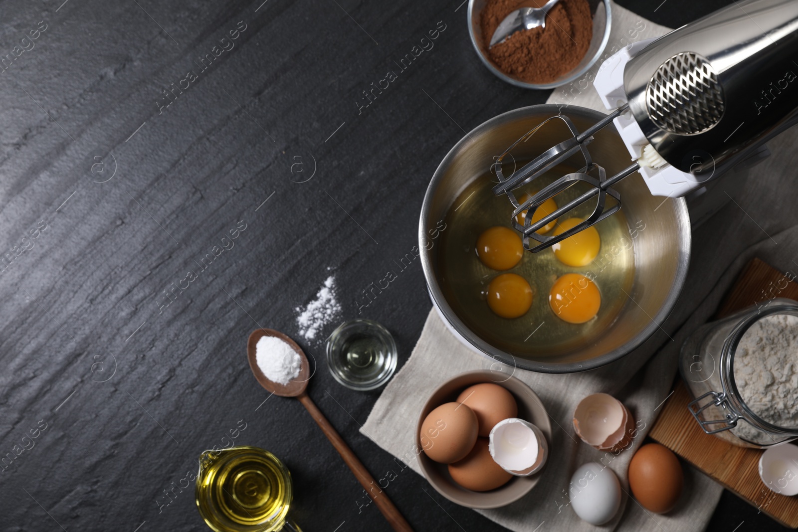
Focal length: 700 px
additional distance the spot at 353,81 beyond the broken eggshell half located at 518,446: 0.09m.
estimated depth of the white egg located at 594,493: 0.56m.
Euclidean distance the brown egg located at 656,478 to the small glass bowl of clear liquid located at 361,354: 0.26m.
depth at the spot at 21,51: 0.64m.
